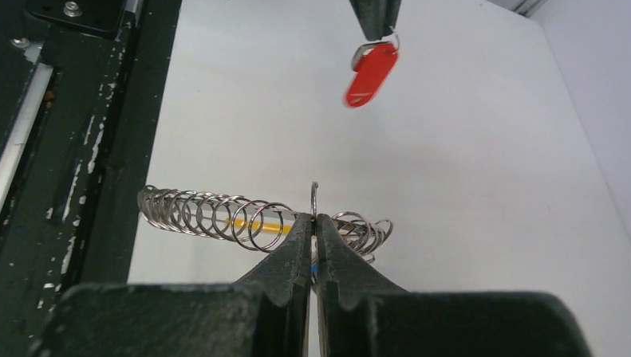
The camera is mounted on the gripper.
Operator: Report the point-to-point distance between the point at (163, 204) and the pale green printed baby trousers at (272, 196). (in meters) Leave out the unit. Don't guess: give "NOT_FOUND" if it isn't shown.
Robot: NOT_FOUND
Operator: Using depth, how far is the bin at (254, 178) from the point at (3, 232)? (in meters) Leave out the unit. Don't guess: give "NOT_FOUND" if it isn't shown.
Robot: NOT_FOUND
